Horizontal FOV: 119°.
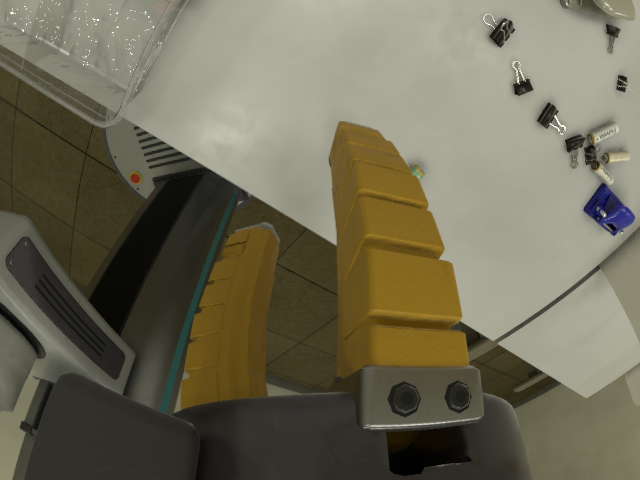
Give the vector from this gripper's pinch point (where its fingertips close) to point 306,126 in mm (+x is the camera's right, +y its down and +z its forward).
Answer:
(-17, -95, 125)

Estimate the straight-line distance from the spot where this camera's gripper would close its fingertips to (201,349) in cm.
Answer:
7.8

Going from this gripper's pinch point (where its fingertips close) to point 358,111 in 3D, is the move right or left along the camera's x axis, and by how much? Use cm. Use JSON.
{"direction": "right", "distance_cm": 3.0}

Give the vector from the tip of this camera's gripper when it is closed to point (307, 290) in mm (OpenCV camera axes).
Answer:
(-67, 262, 1395)

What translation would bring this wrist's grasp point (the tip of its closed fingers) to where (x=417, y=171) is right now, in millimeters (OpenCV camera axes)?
(89, -58, 140)

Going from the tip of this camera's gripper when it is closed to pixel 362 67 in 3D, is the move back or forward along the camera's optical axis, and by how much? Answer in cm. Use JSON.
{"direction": "forward", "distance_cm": 9.0}

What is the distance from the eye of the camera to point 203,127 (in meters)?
0.26

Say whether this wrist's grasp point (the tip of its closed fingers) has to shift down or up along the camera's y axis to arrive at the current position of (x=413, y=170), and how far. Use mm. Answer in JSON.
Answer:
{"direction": "up", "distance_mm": 59}

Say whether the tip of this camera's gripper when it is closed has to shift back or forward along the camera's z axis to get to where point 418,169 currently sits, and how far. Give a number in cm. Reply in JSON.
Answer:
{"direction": "forward", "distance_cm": 13.9}

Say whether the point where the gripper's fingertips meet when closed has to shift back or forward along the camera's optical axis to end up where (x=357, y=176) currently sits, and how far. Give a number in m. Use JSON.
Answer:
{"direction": "back", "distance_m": 0.074}

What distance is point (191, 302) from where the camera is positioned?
0.51 m

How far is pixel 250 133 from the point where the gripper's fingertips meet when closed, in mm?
172

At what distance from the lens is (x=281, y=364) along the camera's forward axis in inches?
81.01

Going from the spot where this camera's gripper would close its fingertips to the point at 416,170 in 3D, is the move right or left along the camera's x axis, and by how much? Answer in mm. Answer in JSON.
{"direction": "right", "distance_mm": 88}

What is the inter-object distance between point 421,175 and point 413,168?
0.01m

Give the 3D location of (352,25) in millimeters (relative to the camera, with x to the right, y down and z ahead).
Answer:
(26, -174, 207)

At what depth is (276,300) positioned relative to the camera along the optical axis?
5.211 feet

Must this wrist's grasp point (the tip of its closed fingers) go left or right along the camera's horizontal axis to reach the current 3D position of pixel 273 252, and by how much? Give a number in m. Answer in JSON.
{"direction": "left", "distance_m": 0.025}
